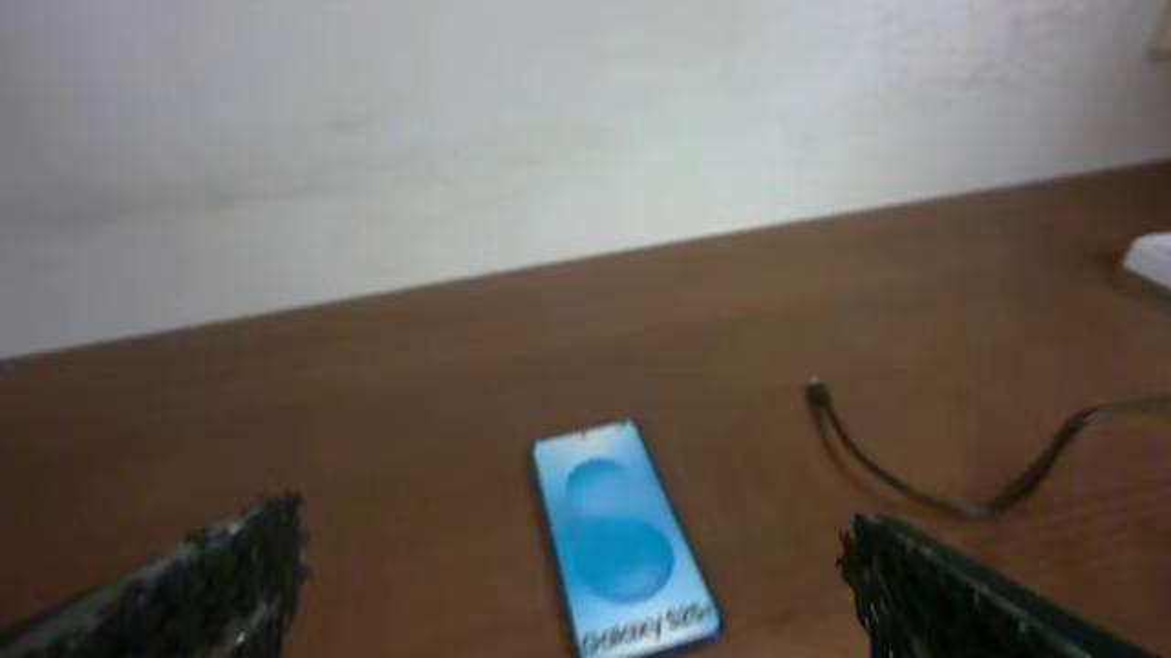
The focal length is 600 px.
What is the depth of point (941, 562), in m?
0.076
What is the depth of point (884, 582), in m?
0.089
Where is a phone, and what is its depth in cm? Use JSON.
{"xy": [644, 613], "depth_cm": 31.1}
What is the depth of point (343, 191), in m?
0.551
